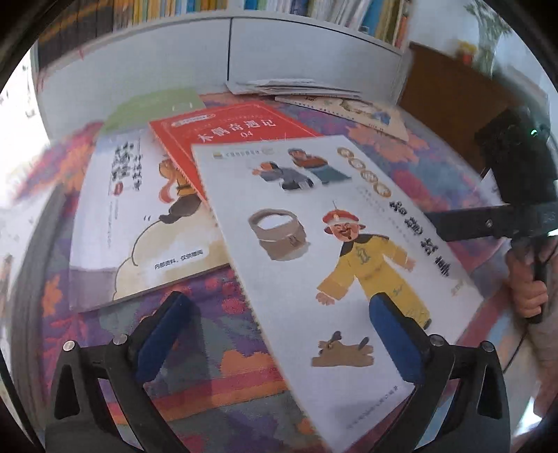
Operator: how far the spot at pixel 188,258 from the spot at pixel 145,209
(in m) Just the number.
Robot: 0.057
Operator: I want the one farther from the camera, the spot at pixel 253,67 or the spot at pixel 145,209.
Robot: spot at pixel 253,67
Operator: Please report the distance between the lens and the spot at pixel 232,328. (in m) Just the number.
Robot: 0.100
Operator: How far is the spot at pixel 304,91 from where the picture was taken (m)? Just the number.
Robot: 0.294
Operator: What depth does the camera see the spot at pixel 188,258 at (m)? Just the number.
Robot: 0.118
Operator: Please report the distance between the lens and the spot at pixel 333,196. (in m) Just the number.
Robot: 0.159
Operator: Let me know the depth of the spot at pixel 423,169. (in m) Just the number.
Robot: 0.229
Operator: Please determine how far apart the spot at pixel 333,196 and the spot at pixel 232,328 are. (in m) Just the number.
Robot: 0.117
